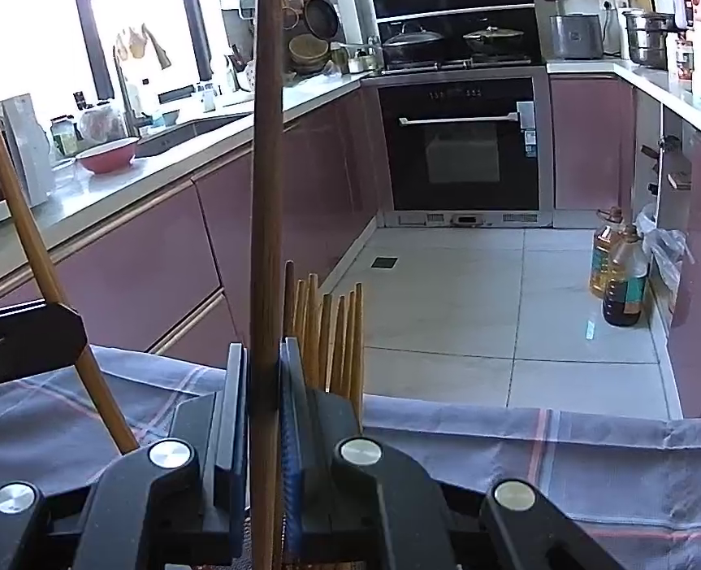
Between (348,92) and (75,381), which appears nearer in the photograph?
(75,381)

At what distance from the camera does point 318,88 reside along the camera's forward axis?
2.046 metres

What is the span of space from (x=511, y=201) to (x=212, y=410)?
2.452m

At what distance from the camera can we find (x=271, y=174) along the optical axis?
9.1 centimetres

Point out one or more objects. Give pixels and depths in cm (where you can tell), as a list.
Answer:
- checked cloth (662, 495)
- darker stick (268, 200): 9.3 cm

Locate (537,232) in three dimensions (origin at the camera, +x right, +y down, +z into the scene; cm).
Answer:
(93.1, -23.8, 233.9)

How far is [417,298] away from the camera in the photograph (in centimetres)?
200.5

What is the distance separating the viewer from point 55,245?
0.800 meters

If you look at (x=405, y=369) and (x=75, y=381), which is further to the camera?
(x=405, y=369)

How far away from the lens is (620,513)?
0.283 meters

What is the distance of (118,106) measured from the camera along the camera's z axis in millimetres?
1490

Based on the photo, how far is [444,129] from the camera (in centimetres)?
229.0

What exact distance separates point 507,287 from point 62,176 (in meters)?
1.658

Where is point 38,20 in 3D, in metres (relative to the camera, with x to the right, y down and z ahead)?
(-1.058, -0.918, 1.305)

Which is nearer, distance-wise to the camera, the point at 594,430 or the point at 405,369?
the point at 594,430

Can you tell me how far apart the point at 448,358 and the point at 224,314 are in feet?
2.500

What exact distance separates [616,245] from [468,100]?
3.296 feet

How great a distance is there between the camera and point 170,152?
4.016 feet
